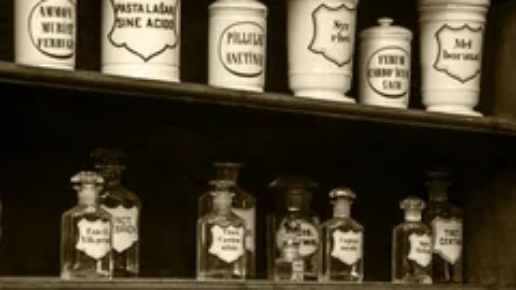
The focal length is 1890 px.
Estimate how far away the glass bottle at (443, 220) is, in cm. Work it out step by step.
Opposite edges: (437, 169), (452, 283)
Physical span ≈ 18.4 cm
Span in pixels = √((452 − 437)² + (283 − 169)²) = 115 px
Depth = focal length × physical span / span in pixels = 1890 × 18.4 / 115 = 302.4 cm
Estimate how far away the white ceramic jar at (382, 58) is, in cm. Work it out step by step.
Opposite edges: (386, 17), (383, 107)
Physical span ≈ 13.7 cm
Span in pixels = √((386 − 383)² + (107 − 17)²) = 90 px
Depth = focal length × physical span / span in pixels = 1890 × 13.7 / 90 = 287.7 cm
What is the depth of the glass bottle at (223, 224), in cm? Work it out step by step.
Opposite edges: (221, 180), (220, 280)
Physical span ≈ 14.1 cm
Span in pixels = √((221 − 220)² + (280 − 180)²) = 100 px
Depth = focal length × physical span / span in pixels = 1890 × 14.1 / 100 = 266.5 cm
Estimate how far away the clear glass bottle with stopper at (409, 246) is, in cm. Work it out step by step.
Opposite edges: (412, 196), (411, 284)
Physical span ≈ 13.6 cm
Span in pixels = √((412 − 411)² + (284 − 196)²) = 88 px
Depth = focal length × physical span / span in pixels = 1890 × 13.6 / 88 = 292.1 cm
